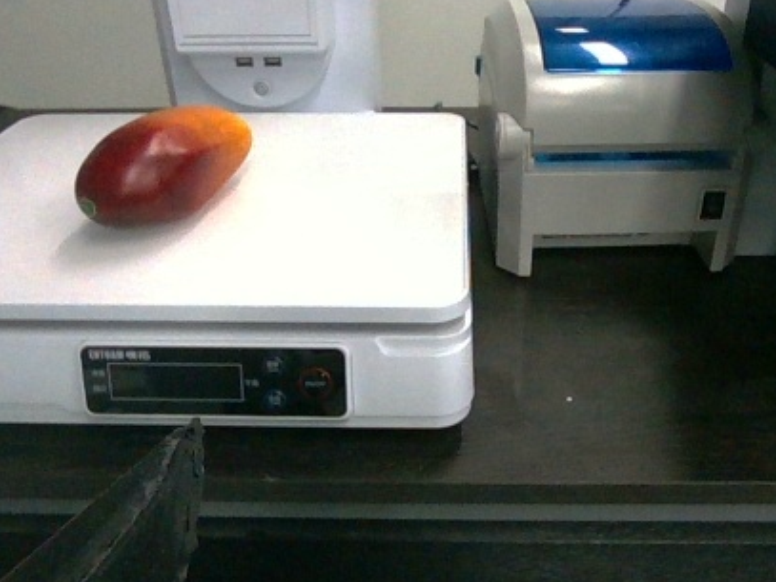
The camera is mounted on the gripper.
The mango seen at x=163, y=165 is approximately 63 mm in width.
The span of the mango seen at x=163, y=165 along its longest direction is 105 mm.
